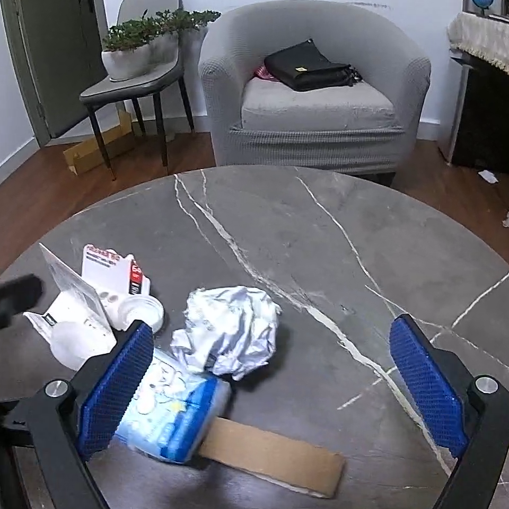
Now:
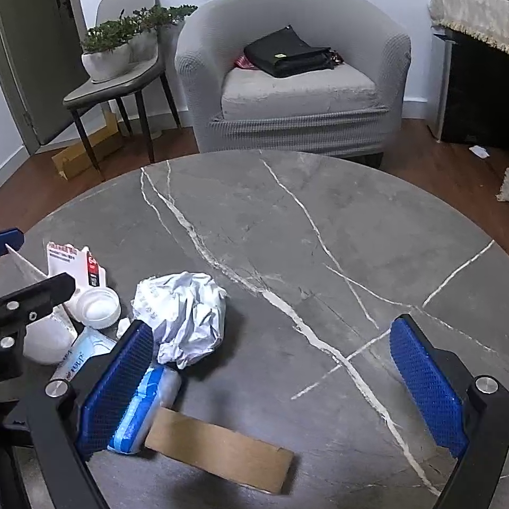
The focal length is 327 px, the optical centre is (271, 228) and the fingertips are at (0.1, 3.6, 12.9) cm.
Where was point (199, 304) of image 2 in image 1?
[256, 318]
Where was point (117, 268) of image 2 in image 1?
[159, 277]
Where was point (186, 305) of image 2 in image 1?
[245, 319]
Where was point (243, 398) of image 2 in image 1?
[292, 409]
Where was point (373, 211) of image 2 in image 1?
[406, 236]
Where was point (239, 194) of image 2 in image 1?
[278, 210]
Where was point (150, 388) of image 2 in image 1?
[204, 399]
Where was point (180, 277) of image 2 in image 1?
[235, 290]
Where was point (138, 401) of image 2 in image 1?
[192, 411]
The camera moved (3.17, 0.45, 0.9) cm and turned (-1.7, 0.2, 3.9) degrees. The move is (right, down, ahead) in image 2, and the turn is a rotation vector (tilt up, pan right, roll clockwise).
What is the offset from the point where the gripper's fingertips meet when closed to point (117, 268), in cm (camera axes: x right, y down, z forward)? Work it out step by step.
Same point in image 1: (159, 277)
Lens distortion: too large to triangulate
Estimated depth ≈ 22.8 cm
Right of the camera ≈ -11.7 cm
Down from the camera ≈ 3.0 cm
Offset = (right, down, depth) − fingertips = (-11.7, 3.0, 22.8) − (0.1, 3.6, 12.9) = (-11.8, -0.6, 9.9) cm
Would the fingertips close on that exact spot? no
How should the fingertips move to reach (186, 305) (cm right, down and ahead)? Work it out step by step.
Same point in image 1: (245, 319)
Lens distortion: small
Without the rotation = (245, 319) rotated by (1.7, -0.2, -3.9) degrees = (250, 310)
Shift in x = 250 − 186 = 64 px
Pixels from centre = 250 − 271 = -21 px
Depth = (focal length × move right − pixels from centre × move ahead) ÷ shift = (327 × 3.17 − (-21) × 0.9) ÷ 64 = (1036.59 − (-18.9)) ÷ 64 = 1055.49 ÷ 64 = 16.5 cm
Right of the camera ≈ -4.5 cm
Down from the camera ≈ 4.1 cm
Offset = (right, down, depth) − fingertips = (-4.5, 4.1, 16.5) − (0.1, 3.6, 12.9) = (-4.6, 0.5, 3.6) cm
Would the fingertips close on that exact spot? no
